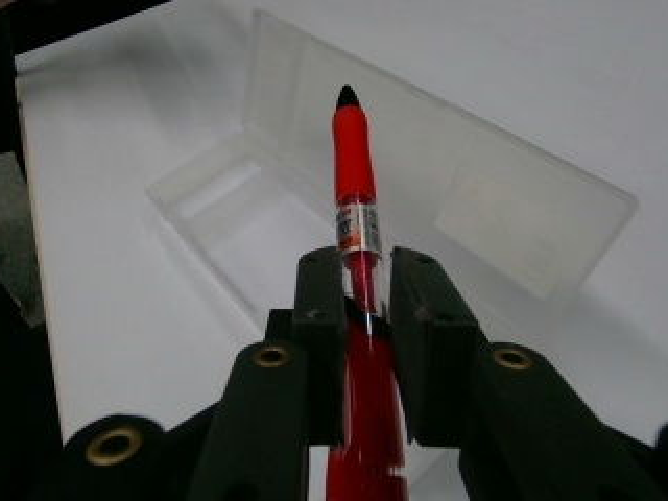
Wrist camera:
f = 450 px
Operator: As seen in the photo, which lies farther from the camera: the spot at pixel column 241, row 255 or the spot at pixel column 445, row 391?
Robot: the spot at pixel column 241, row 255
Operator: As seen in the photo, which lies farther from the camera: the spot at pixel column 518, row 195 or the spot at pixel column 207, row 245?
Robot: the spot at pixel column 207, row 245
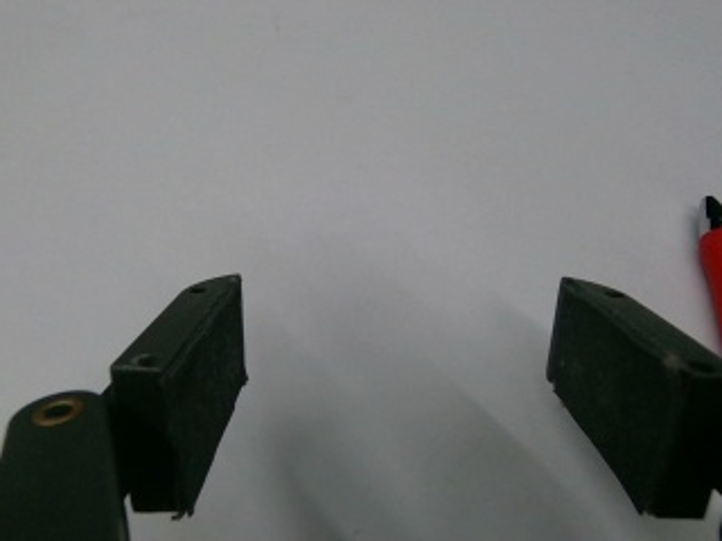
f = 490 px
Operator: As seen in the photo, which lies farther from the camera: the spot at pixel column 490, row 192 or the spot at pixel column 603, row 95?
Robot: the spot at pixel column 603, row 95
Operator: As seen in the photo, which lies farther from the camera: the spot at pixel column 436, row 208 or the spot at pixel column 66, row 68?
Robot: the spot at pixel column 66, row 68
